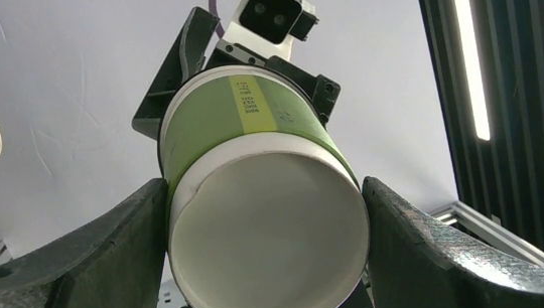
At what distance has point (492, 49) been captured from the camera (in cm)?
243.7

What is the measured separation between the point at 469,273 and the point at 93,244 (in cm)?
7.1

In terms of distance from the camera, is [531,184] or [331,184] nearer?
[331,184]

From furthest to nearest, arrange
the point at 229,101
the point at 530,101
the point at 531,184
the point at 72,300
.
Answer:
the point at 531,184 → the point at 530,101 → the point at 229,101 → the point at 72,300

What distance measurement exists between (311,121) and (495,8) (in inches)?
101.14

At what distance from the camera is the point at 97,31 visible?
76.1 cm

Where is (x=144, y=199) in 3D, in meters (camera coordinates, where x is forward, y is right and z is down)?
(0.120, -0.035, 0.012)

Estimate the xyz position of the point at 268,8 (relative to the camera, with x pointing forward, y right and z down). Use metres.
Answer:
(0.348, -0.003, -0.118)

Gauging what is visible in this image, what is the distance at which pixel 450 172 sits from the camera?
100.7 centimetres

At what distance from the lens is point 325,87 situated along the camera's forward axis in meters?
0.34

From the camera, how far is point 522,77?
227.4cm

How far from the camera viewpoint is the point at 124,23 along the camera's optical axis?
76.6cm

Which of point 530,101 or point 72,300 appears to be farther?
point 530,101

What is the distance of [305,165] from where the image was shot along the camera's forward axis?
0.417ft

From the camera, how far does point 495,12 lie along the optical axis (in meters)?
2.31

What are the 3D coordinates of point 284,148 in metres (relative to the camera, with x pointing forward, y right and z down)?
(0.126, 0.004, -0.002)

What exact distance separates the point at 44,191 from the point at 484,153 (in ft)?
8.67

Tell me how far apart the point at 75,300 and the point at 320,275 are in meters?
0.08

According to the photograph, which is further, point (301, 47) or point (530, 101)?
point (530, 101)

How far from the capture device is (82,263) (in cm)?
8.0

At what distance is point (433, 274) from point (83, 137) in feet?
2.70

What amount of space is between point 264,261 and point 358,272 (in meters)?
0.03

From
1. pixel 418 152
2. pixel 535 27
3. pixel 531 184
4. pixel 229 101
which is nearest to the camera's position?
pixel 229 101
